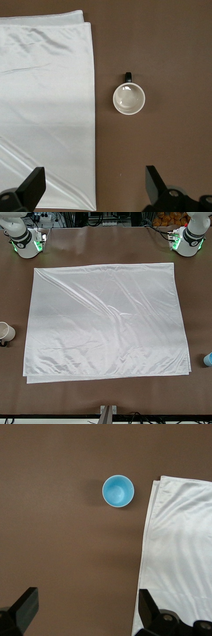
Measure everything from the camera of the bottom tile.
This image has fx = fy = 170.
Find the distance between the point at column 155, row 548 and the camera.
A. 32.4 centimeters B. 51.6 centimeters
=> B
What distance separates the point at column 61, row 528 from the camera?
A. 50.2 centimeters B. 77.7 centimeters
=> A
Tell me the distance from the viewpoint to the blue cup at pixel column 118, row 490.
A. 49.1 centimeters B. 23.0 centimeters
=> A
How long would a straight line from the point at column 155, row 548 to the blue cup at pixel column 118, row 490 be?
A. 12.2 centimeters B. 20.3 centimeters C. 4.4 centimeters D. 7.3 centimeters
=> B
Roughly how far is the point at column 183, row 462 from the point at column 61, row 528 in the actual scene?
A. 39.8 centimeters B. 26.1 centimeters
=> A
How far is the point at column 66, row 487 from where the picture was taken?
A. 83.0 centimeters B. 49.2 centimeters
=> B
